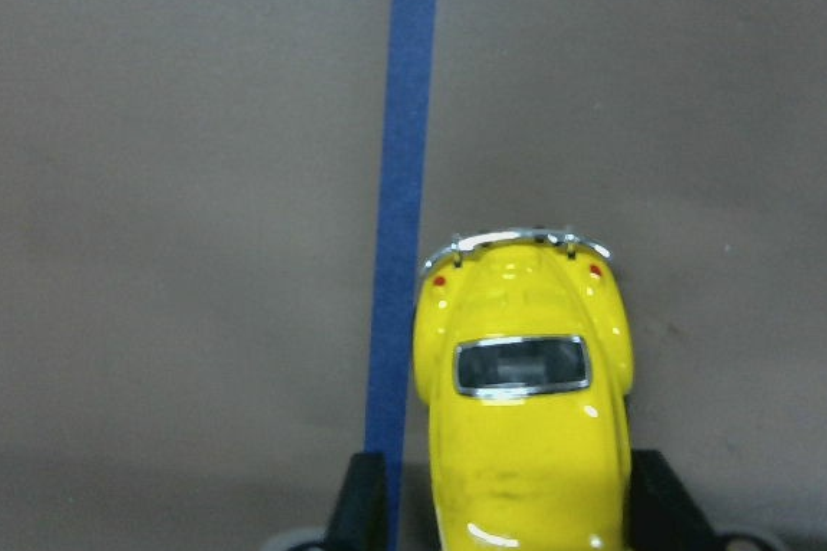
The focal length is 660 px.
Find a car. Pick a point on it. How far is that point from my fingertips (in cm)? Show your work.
Where the fingertips would meet: pixel (505, 490), depth ≈ 16.0 cm
Car: pixel (524, 356), depth ≈ 13.4 cm
Ahead = object depth - fingertip depth = 13.4 - 16.0 = -2.6 cm
Right of the fingertips ≈ 0.2 cm
Down from the fingertips ≈ -3.7 cm
Distance = √(ahead² + right² + down²) = √((-2.6)² + 0.2² + (-3.7)²) = 4.5 cm
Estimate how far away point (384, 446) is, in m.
0.172
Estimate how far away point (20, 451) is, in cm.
18.2
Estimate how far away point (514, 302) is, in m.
0.138
